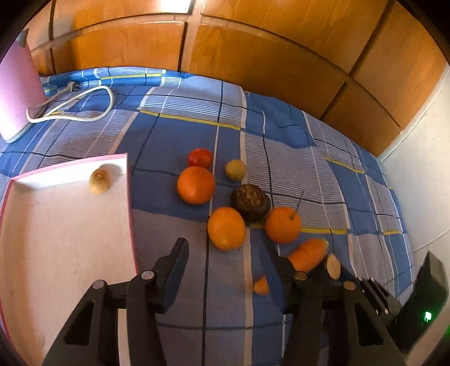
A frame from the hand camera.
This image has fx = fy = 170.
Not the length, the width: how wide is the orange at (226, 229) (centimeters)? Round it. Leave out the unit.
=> 3
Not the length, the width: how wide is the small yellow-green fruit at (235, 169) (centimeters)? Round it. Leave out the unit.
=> 3
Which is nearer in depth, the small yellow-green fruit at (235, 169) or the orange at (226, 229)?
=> orange
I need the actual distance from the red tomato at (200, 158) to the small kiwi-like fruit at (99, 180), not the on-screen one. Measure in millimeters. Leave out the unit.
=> 114
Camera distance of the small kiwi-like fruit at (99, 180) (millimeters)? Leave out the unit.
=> 140
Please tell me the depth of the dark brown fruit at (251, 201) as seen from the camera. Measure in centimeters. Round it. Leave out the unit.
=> 18
